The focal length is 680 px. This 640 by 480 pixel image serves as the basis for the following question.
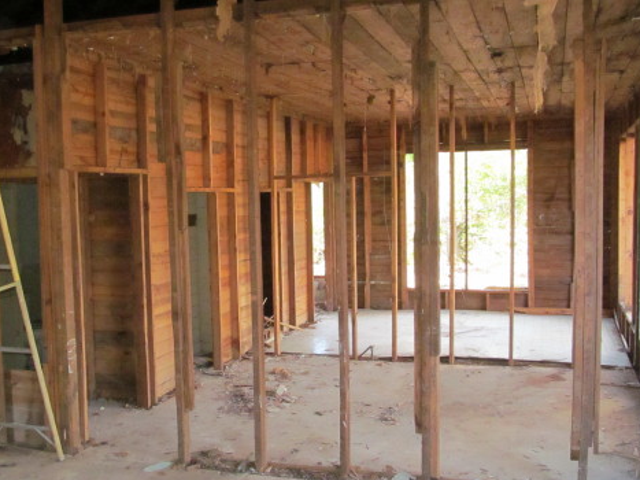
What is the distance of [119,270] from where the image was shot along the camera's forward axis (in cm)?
549

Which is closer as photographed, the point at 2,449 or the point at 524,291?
the point at 2,449

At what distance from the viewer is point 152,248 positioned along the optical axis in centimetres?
544

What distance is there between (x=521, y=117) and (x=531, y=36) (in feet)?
16.8

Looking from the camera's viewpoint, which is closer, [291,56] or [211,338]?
[291,56]

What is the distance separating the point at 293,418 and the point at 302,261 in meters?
4.12

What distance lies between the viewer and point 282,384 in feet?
19.7

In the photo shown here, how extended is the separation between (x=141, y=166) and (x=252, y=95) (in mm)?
1816

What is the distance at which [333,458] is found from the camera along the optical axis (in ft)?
13.8

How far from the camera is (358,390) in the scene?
19.2 feet

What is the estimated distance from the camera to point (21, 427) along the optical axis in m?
4.10

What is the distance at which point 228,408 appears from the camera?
17.5 ft

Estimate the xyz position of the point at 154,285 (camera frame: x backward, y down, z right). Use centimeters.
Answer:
(-546, 37, -135)

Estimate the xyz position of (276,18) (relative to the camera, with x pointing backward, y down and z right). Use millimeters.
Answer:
(-3952, -1269, -254)

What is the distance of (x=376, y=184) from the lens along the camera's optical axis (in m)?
10.4

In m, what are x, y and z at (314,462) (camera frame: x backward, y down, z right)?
(-4.12, 1.36, -0.03)

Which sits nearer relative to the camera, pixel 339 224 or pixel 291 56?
pixel 339 224

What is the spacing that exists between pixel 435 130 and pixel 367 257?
6491mm

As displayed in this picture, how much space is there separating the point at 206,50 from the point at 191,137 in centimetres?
148

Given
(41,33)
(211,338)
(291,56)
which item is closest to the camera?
(41,33)

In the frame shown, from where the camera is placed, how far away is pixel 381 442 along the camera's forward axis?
452 centimetres

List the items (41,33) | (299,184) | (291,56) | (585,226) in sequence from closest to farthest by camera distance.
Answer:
(585,226), (41,33), (291,56), (299,184)

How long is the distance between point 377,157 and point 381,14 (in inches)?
257
